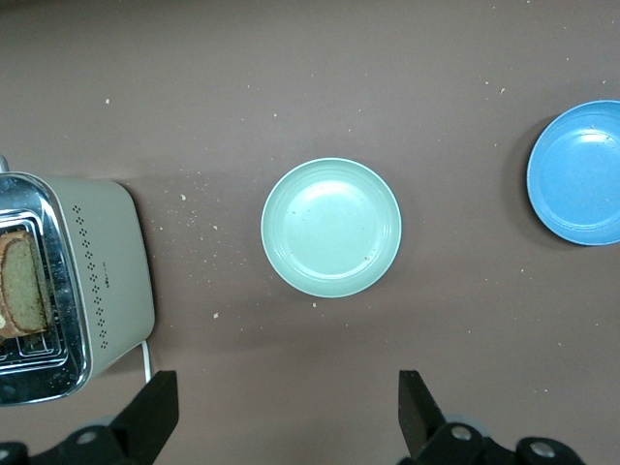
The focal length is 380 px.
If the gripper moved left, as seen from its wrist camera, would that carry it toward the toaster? Yes
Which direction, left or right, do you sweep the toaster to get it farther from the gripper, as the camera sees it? Left
